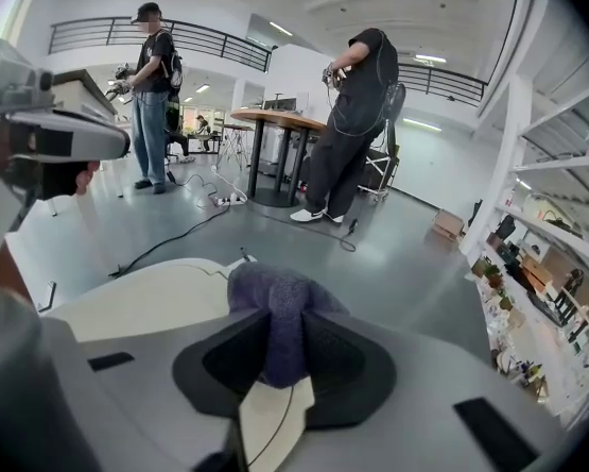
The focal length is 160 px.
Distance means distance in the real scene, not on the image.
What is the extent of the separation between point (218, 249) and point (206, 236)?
0.14 m

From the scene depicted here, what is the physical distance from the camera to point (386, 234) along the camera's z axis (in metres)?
1.45

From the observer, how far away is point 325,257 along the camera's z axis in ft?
3.06

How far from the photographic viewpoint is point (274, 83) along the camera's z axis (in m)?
3.37

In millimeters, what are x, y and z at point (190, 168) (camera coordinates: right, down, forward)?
(-1661, -1079, 2137)

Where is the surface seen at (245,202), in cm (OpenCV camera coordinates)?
(-43.9, -30.1, 137.5)

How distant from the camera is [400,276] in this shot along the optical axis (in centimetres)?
91.6

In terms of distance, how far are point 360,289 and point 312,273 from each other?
0.844 feet

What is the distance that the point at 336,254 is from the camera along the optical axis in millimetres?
988

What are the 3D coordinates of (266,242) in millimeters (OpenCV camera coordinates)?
(-163, 41, 931)

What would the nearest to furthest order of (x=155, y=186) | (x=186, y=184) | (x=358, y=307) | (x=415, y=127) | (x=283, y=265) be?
(x=358, y=307) < (x=283, y=265) < (x=155, y=186) < (x=186, y=184) < (x=415, y=127)

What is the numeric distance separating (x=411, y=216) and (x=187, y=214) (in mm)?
3023

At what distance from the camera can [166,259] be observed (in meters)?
0.62

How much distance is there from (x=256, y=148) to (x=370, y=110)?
0.97 m

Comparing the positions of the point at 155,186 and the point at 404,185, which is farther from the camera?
the point at 404,185

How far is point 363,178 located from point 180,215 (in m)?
2.34

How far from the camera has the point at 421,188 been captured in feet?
12.90

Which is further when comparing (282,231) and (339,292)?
(282,231)

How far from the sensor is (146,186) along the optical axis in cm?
125.5

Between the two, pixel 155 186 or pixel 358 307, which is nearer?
pixel 358 307

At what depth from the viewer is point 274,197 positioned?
163.1 cm

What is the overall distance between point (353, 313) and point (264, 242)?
0.60 metres

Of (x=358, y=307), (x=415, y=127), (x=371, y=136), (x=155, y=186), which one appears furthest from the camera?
(x=415, y=127)
